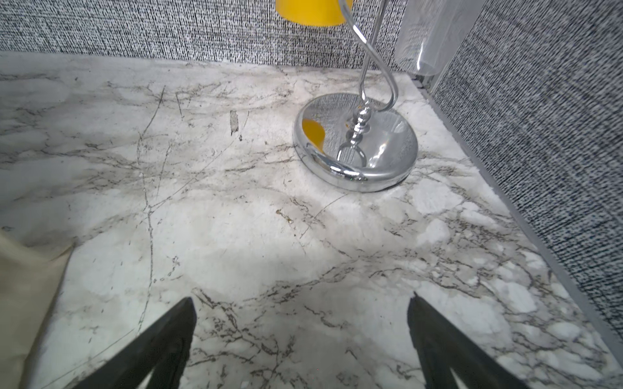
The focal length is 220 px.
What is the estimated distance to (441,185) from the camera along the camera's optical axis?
0.23m

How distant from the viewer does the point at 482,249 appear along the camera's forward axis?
19.2 centimetres

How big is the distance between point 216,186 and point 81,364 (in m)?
0.14

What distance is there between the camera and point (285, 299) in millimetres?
154

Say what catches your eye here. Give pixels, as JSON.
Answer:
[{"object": "chrome glass rack", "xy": [357, 141]}, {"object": "bag", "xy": [23, 286]}]

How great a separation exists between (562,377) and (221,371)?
0.710 feet

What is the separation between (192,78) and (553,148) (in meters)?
0.48

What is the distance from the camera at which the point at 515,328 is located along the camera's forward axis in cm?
15.5

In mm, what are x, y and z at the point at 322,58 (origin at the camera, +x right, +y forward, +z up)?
(31, 386, 217)

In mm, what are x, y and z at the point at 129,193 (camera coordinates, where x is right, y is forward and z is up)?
(-157, 196, -3)

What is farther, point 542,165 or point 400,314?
point 542,165

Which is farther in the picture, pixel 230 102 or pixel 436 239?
pixel 230 102

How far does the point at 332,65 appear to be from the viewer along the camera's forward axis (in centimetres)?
39.0

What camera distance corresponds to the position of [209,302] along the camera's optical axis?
150 millimetres

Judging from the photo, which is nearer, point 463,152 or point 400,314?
point 400,314

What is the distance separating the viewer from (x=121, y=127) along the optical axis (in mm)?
246

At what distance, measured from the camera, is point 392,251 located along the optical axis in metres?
0.18

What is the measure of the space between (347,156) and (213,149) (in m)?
0.14
